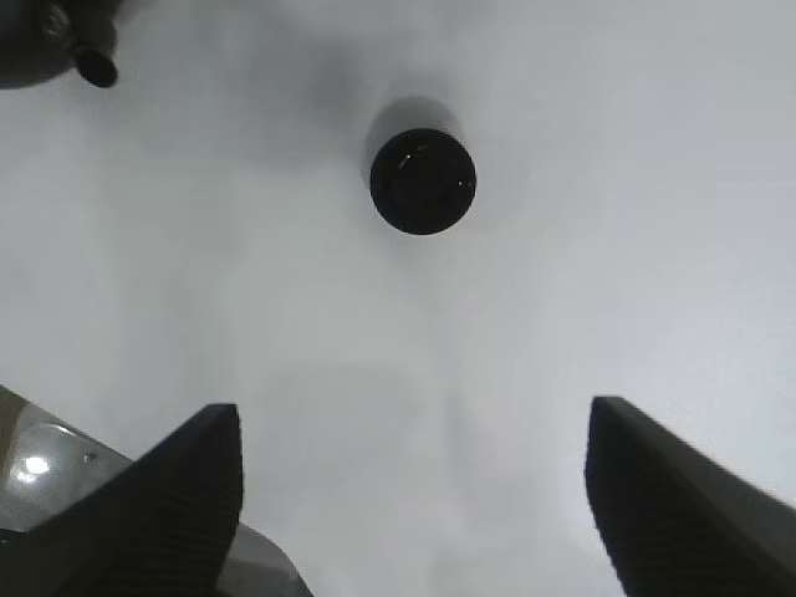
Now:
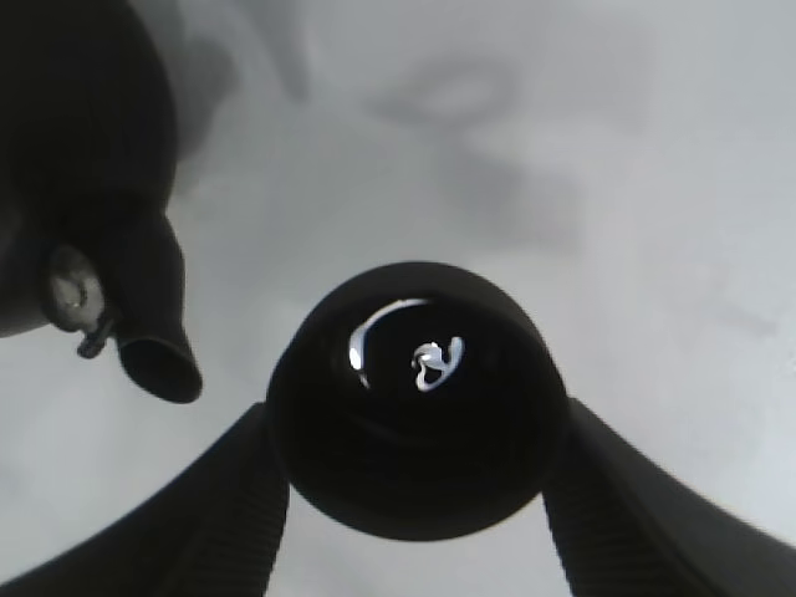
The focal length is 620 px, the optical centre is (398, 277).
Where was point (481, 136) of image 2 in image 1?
out of view
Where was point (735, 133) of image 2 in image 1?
out of view
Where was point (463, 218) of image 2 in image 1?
[319, 40]
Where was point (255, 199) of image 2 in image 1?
[189, 22]
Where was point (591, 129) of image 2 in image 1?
out of view
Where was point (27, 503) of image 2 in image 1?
[9, 237]
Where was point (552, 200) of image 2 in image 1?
[372, 31]
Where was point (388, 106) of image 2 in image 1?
out of view
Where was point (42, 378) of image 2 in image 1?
[31, 144]
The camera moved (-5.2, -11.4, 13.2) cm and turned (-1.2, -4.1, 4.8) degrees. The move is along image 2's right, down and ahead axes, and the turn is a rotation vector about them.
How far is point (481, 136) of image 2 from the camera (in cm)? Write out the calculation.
Match in image 1: out of view, so can't triangulate
Depth ~ 20.6 cm
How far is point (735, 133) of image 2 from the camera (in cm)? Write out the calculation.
Match in image 1: out of view, so can't triangulate
Depth ~ 18.9 cm
